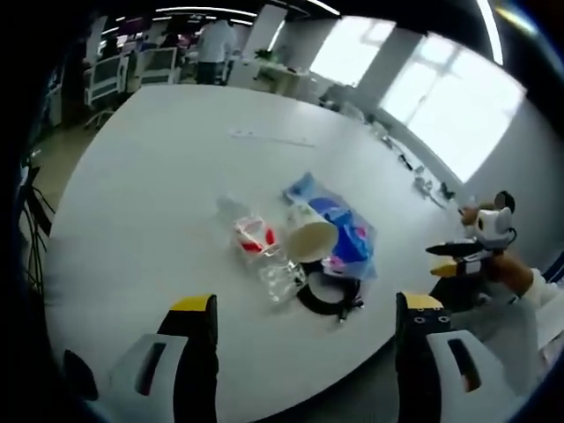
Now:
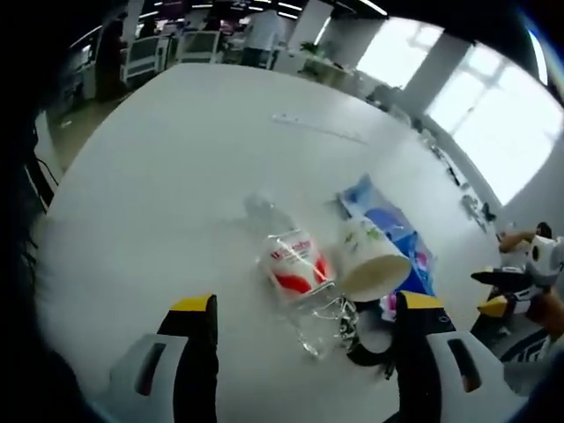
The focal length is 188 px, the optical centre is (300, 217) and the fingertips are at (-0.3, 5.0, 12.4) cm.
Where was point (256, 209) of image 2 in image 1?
[224, 205]
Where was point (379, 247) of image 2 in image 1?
[309, 219]
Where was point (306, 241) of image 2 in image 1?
[258, 221]
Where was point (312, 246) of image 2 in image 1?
[263, 224]
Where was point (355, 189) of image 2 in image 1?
[299, 185]
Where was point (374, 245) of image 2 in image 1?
[305, 219]
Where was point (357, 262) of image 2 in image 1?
[292, 231]
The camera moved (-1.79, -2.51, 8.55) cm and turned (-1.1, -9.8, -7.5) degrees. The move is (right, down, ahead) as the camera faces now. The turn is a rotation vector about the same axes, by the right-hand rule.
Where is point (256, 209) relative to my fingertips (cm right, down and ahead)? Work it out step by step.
Same point in image 1: (224, 205)
Lens distortion: too large to triangulate
Depth ≈ 18.4 cm
Right of the camera = (x − centre x) × depth / focal length = (256 − 300) × 18.4 / 188 = -4.3 cm
Down from the camera = (y − centre y) × depth / focal length = (209 − 217) × 18.4 / 188 = -0.8 cm
From the fingertips = (right, down, depth) − fingertips = (-4.3, -0.8, 18.4) − (-0.3, 5.0, 12.4) = (-4.0, -5.8, 6.0) cm
Between the fingers? no
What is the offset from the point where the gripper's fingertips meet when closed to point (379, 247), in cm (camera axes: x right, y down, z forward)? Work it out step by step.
Same point in image 1: (309, 219)
Lens distortion: too large to triangulate
Depth ≈ 15.8 cm
Right of the camera ≈ 7.2 cm
Down from the camera ≈ 2.6 cm
From the fingertips = (right, down, depth) − fingertips = (7.2, 2.6, 15.8) − (-0.3, 5.0, 12.4) = (7.5, -2.4, 3.4) cm
Between the fingers? no
